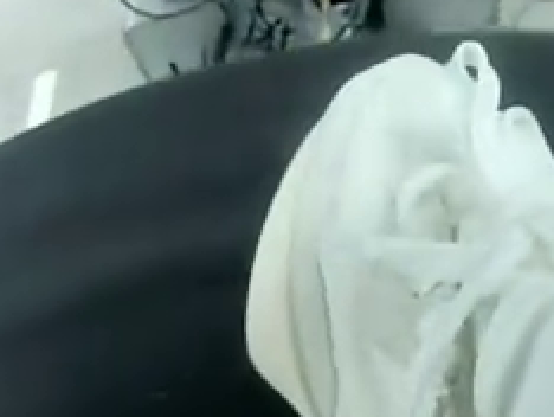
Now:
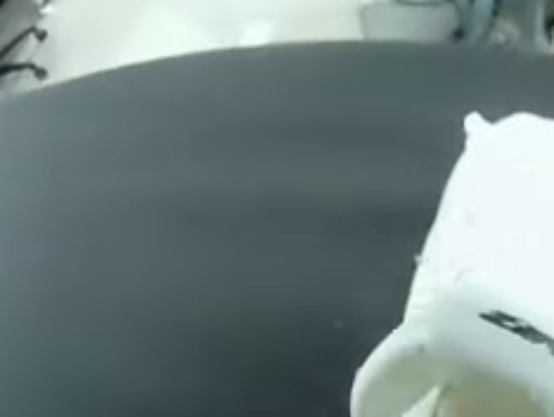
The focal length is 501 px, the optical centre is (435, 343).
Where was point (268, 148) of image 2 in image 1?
[46, 243]
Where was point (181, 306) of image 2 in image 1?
out of view
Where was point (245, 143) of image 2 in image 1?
[25, 245]
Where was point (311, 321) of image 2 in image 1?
[135, 404]
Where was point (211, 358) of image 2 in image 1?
out of view
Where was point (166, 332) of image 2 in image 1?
out of view
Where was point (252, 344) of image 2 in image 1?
out of view
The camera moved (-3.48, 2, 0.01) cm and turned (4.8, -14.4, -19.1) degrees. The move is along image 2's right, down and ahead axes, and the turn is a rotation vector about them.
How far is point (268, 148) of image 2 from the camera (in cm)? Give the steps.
Same point in image 1: (46, 243)
Lens distortion: too large to triangulate
Estimated depth ≈ 27.5 cm
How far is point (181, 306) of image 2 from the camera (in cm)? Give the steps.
Same point in image 1: out of view, so can't triangulate
Estimated depth ≈ 25.6 cm
